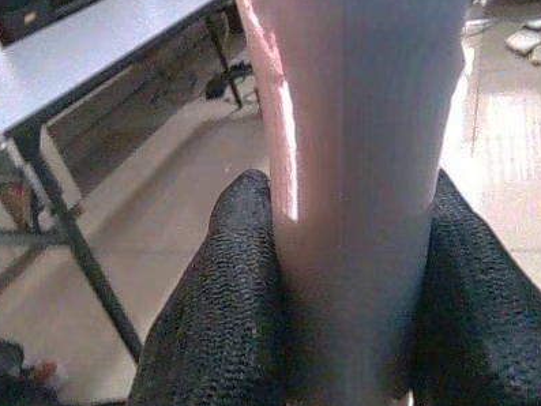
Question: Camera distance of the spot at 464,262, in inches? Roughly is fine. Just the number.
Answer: 3

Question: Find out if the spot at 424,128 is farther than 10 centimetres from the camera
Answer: no

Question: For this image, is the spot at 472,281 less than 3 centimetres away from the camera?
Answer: no

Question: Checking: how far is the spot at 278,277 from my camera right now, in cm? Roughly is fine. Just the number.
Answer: 7

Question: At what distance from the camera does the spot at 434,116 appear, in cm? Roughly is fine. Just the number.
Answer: 6

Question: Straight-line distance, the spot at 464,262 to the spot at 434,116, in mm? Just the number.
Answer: 22

